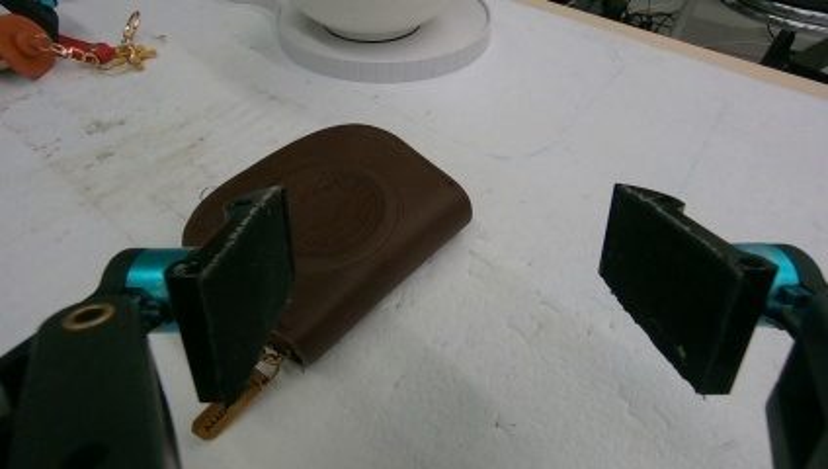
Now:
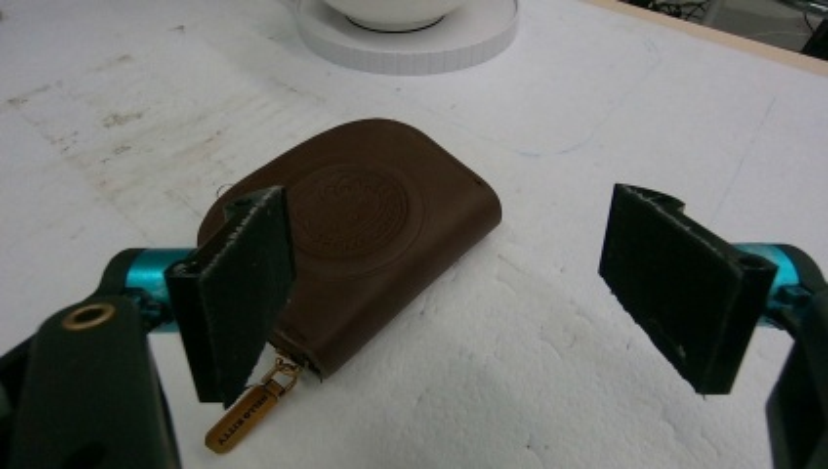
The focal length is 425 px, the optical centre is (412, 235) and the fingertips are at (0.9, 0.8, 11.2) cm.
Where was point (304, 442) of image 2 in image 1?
[286, 427]
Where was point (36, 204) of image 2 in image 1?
[19, 209]
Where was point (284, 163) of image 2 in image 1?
[265, 166]
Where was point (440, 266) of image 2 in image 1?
[414, 261]
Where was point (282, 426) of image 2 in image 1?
[265, 413]
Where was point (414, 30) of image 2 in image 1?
[391, 39]
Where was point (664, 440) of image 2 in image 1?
[620, 414]
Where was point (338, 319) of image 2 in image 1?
[318, 310]
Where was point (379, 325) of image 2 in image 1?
[357, 316]
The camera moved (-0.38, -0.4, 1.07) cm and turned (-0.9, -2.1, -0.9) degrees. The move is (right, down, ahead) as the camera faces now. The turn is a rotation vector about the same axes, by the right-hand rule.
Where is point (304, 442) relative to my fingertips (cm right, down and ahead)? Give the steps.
Same point in image 1: (286, 427)
Lens distortion: small
With the camera's turn undone = (286, 427) rotated by (0.9, 2.1, 0.9) degrees = (301, 415)
Shift in y = 415 - 442 = -27 px
Pixels from centre = 415 - 235 = 180 px
Depth = (focal length × move down - pixels from centre × move ahead) / shift = (425 × (-0.4) - 180 × 1.07) / (-27) = (-170 - 192.6) / (-27) = -362.6 / (-27) = 13.4 cm
Right of the camera = (x - centre x) × depth / focal length = (304 - 412) × 13.4 / 425 = -3.4 cm
Down from the camera = (y - centre y) × depth / focal length = (442 - 235) × 13.4 / 425 = 6.5 cm
From the fingertips = (right, down, depth) - fingertips = (-3.4, 6.5, 13.4) - (0.9, 0.8, 11.2) = (-4.3, 5.7, 2.2) cm
Between the fingers? no
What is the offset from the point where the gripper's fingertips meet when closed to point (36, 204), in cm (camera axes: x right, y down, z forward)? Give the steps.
Same point in image 1: (19, 209)
Lens distortion: small
With the camera's turn undone = (19, 209) rotated by (0.9, 2.1, 0.9) degrees = (47, 197)
Shift in x = 47 - 36 = 11 px
Pixels from centre = 47 - 412 = -365 px
Depth = (focal length × move right - pixels from centre × move ahead) / shift = (425 × (-0.38) - (-365) × 1.07) / 11 = (-161.5 - (-390.55)) / 11 = 229.05 / 11 = 20.8 cm
Right of the camera ≈ -18.6 cm
Down from the camera ≈ -1.6 cm
From the fingertips = (right, down, depth) - fingertips = (-18.6, -1.6, 20.8) - (0.9, 0.8, 11.2) = (-19.5, -2.4, 9.6) cm
Between the fingers? no
